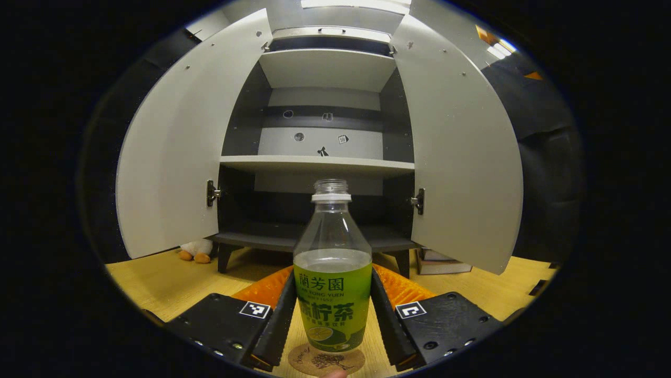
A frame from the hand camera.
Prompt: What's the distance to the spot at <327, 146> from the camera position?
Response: 60.3 centimeters

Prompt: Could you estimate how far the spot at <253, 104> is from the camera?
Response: 44.9 centimeters

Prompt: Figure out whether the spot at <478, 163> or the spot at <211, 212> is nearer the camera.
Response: The spot at <478, 163>

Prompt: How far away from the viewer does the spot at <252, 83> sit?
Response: 39.2 centimeters

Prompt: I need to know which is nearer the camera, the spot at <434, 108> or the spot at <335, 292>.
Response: The spot at <335, 292>

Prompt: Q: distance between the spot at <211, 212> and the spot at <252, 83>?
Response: 44.9 centimeters

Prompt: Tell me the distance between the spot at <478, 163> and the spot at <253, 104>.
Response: 61.5 centimeters

